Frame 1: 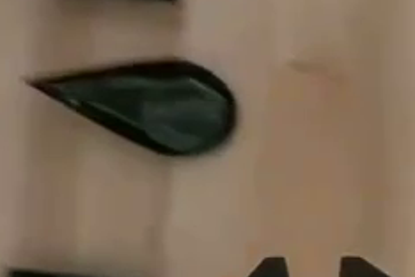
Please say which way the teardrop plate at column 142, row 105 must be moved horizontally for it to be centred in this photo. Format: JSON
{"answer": "right"}
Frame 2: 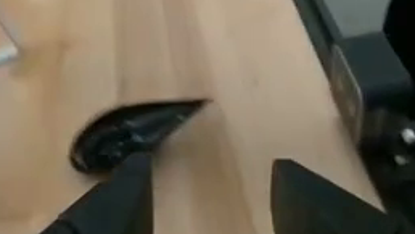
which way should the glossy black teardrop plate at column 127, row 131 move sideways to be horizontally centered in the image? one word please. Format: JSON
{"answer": "right"}
